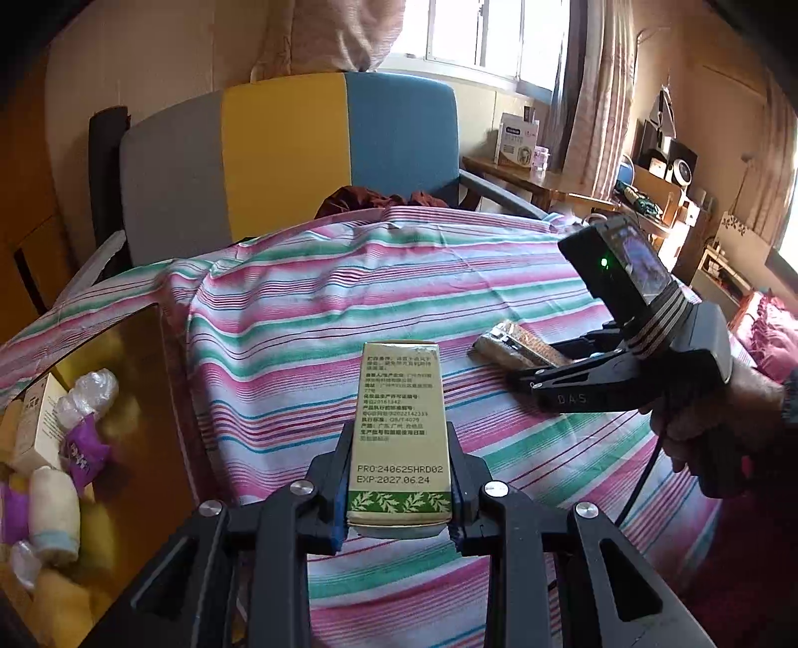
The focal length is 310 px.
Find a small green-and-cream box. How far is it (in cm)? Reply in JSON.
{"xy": [400, 482], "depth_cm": 8.2}
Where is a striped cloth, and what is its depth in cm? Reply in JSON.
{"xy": [275, 316], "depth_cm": 28.5}
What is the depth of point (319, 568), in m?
0.13
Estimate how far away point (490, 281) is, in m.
0.37
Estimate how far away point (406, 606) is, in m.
0.12
